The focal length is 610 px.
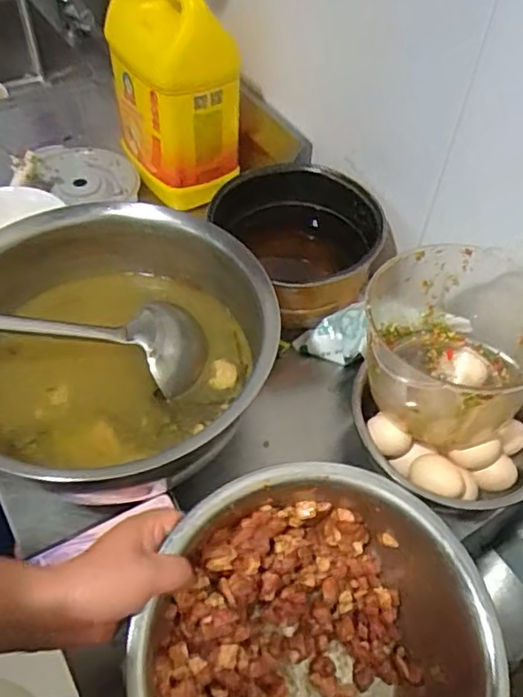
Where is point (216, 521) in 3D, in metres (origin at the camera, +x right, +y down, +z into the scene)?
(-0.035, 0.136, 0.475)

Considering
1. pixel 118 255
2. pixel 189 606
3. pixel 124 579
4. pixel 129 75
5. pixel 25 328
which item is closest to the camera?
pixel 124 579

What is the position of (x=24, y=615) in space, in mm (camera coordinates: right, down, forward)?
(-149, 169, 384)

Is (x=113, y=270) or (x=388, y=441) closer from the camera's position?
(x=388, y=441)

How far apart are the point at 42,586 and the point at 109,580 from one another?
42 mm

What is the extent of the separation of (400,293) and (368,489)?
21.4cm

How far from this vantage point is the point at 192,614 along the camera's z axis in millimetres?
486

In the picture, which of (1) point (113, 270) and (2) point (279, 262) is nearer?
(1) point (113, 270)

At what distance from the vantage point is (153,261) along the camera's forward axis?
67.7cm

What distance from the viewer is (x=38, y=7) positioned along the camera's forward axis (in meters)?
1.318

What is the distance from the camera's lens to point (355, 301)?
709mm

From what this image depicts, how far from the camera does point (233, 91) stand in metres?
0.802

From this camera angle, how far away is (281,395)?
76.1 centimetres

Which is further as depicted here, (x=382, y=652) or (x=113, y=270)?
(x=113, y=270)

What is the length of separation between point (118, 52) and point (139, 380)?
472mm

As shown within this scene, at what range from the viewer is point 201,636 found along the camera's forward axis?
1.582ft

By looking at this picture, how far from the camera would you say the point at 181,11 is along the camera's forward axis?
2.372 feet

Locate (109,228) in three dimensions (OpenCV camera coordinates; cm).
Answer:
(-16.2, -12.8, 65.4)

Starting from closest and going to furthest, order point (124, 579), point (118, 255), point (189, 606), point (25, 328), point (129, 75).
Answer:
point (124, 579) < point (189, 606) < point (25, 328) < point (118, 255) < point (129, 75)

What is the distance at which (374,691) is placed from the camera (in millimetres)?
519

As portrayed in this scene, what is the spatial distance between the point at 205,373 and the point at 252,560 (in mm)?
195

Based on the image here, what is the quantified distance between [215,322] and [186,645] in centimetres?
32.8

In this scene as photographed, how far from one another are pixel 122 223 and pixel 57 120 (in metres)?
0.548
